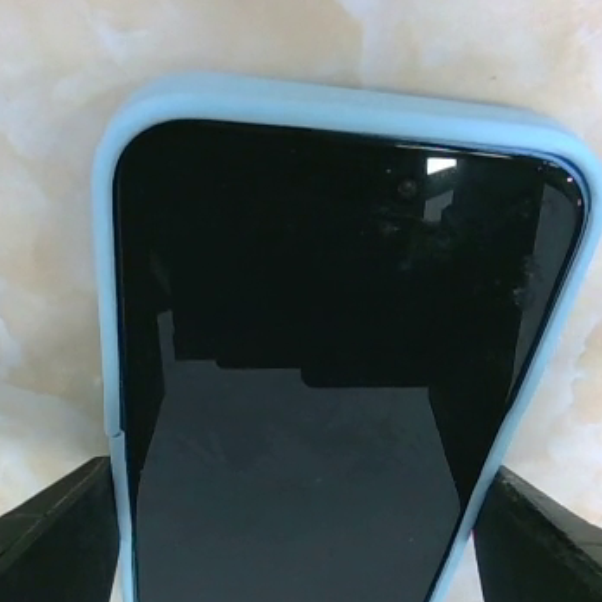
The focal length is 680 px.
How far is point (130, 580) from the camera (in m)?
0.155
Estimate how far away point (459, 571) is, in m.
0.171
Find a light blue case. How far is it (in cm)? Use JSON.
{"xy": [236, 99], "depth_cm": 8.9}
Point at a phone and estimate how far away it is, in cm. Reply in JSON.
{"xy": [339, 268], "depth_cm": 10.3}
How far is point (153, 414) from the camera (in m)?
0.122
